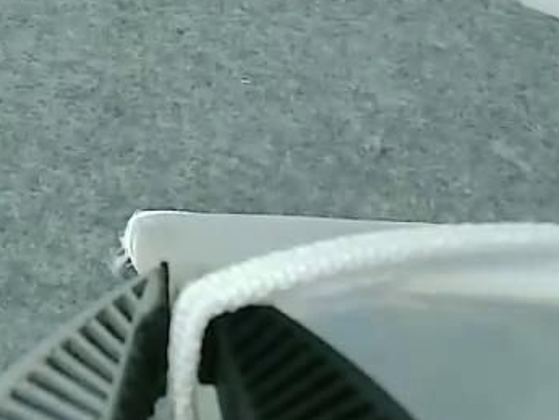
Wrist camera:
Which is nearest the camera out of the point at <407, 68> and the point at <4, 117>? point at <4, 117>
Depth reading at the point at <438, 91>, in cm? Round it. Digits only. 36
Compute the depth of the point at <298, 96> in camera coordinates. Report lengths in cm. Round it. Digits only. 34
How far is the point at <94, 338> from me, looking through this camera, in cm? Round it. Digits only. 11
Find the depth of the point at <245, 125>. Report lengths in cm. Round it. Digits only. 33
